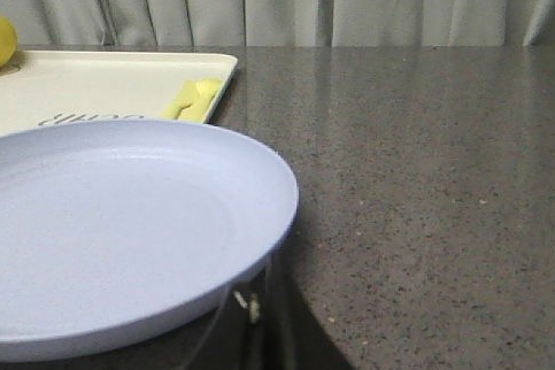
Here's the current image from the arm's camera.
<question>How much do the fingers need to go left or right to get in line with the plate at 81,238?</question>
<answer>Roughly 9.9 centimeters left.</answer>
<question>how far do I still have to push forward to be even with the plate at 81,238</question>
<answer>Still 18.0 centimeters.</answer>
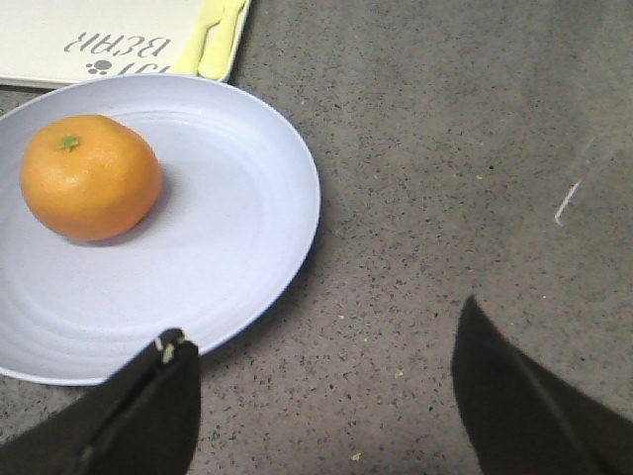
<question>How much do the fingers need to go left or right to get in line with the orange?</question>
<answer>Roughly 12.2 centimeters left.</answer>
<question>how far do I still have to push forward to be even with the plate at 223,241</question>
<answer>Still 17.8 centimeters.</answer>
